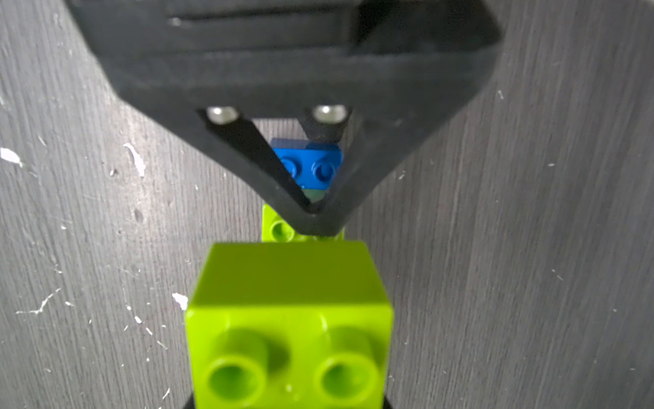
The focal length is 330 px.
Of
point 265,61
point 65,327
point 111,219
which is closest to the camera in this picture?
point 265,61

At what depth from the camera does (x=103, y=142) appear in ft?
0.479

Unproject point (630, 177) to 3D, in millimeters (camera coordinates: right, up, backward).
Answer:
(143, 13, -169)

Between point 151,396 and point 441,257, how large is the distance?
18.8 centimetres

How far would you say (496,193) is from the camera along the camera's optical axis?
0.550 feet

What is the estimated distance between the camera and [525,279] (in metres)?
0.186

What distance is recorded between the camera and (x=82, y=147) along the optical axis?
146mm

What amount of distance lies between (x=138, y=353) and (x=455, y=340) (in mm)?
182

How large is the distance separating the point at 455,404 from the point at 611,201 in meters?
0.136

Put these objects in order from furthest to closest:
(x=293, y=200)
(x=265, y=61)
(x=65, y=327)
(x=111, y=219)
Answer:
1. (x=65, y=327)
2. (x=111, y=219)
3. (x=293, y=200)
4. (x=265, y=61)

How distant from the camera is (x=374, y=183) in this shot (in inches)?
3.41

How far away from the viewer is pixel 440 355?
200 millimetres

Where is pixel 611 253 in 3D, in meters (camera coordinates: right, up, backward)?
(0.144, -0.022, -0.184)

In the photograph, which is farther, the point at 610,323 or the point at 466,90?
the point at 610,323

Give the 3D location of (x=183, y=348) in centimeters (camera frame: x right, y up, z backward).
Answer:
(-8.3, -7.7, -18.9)

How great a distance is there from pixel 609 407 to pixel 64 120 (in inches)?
13.24

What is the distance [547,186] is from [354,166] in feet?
0.434

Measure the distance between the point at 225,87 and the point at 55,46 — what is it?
13.2 centimetres

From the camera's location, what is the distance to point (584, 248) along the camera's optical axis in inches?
7.16

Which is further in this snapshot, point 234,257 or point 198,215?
point 198,215

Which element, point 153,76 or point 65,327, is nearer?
point 153,76

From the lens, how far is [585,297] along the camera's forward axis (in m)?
0.192

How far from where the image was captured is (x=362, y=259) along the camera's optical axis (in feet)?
0.233
